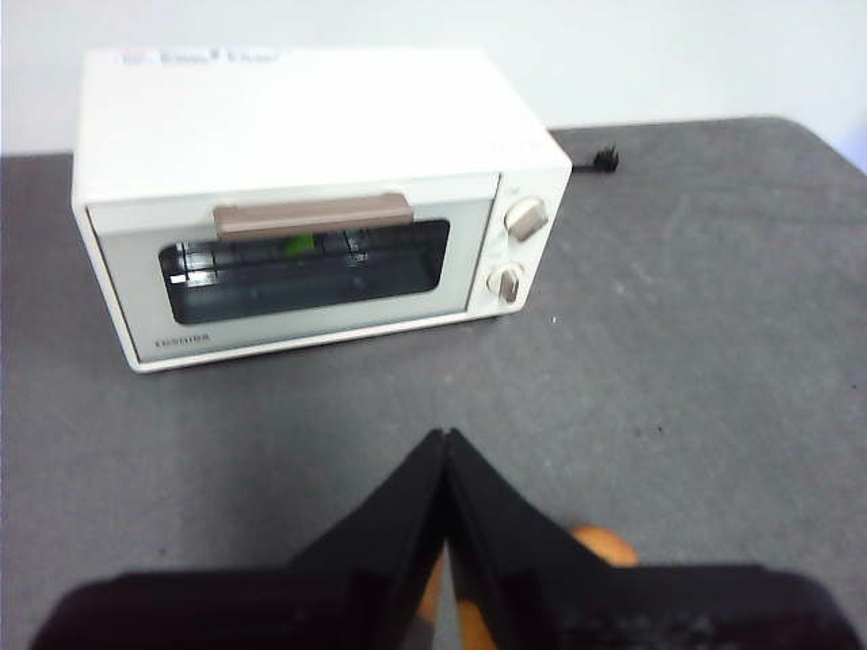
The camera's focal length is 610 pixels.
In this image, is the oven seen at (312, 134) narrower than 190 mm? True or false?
False
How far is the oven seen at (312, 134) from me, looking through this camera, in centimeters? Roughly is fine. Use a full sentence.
The depth of the oven seen at (312, 134) is 47 cm.
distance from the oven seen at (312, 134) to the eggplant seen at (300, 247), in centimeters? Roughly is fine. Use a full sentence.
The estimated distance from the eggplant seen at (300, 247) to the oven seen at (312, 134) is 9 cm.
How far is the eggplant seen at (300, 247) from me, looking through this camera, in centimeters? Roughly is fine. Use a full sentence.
The eggplant seen at (300, 247) lies at roughly 49 cm from the camera.
